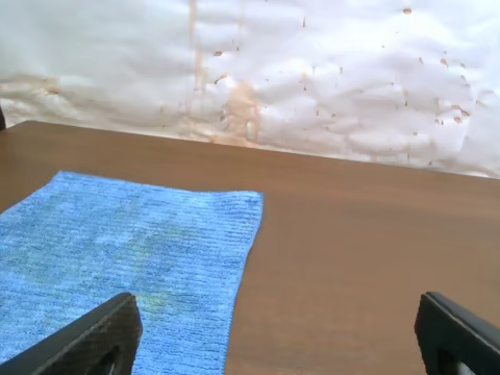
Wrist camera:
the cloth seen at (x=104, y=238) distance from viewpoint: 0.369 m
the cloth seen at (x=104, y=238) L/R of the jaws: left
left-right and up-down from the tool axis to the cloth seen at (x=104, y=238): 0.196 m left and 0.139 m down
